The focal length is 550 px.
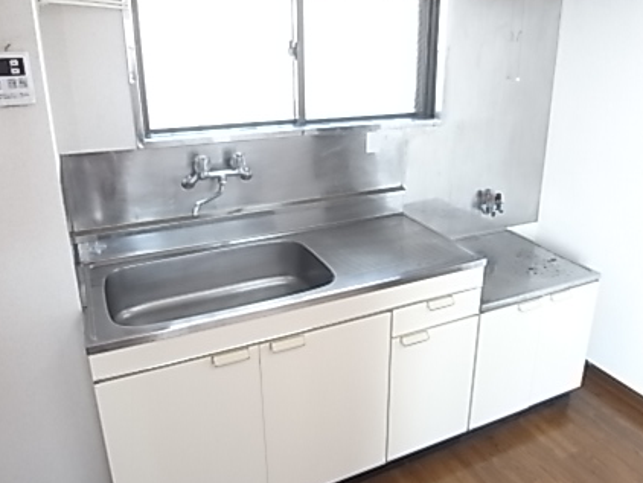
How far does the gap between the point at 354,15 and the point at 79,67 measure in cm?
101

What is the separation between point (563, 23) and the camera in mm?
2389

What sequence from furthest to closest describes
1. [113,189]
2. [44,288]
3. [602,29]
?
[602,29], [113,189], [44,288]

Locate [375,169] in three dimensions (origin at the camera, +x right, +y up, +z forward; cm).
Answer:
(23, 30, 225)

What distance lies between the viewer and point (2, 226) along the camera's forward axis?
4.85 ft

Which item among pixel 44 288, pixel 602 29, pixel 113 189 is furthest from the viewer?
pixel 602 29

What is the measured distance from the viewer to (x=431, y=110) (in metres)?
2.31

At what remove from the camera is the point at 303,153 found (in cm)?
210

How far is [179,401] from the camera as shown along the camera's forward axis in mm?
1605

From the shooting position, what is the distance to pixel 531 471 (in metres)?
2.08

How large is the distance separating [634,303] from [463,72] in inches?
50.0

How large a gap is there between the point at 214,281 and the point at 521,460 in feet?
4.52

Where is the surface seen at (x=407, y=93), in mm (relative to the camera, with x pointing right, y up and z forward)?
(375, 642, 2325)

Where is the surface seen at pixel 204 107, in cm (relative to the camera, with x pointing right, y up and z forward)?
(-41, 48, 200)

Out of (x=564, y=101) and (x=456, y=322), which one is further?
(x=564, y=101)

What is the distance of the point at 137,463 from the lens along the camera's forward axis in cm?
163

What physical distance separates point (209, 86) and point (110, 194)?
504 mm

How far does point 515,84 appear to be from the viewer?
2.42 m

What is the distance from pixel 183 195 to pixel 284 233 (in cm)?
40

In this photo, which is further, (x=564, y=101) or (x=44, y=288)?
(x=564, y=101)

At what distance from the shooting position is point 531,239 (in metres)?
2.74

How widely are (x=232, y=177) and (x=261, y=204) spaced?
157 millimetres

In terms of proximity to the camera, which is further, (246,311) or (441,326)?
(441,326)
